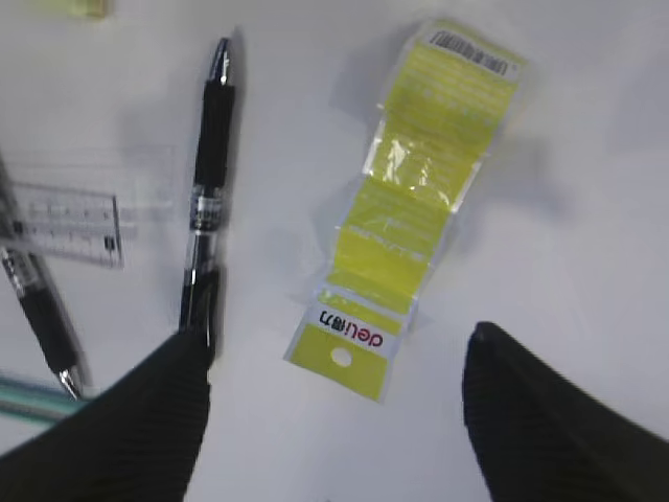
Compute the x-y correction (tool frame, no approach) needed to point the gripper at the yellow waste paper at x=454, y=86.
To point right at the yellow waste paper at x=454, y=86, I need to shift 1.5 inches to the right and 1.9 inches up.
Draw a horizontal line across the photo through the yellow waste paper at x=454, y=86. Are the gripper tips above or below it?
In the photo, the gripper tips are below the yellow waste paper at x=454, y=86.
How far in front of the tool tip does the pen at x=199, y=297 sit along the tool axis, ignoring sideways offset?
The forward distance from the fingertips along the gripper's axis to the pen at x=199, y=297 is 3.3 inches.
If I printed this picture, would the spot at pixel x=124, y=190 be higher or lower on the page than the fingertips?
In the picture, the spot at pixel x=124, y=190 appears higher than the fingertips.
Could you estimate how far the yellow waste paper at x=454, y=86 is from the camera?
In this image, the depth of the yellow waste paper at x=454, y=86 is roughly 6.1 inches.
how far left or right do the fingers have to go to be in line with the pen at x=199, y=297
Lining my fingers up with the pen at x=199, y=297 takes a sideways move of 2.1 inches to the left.
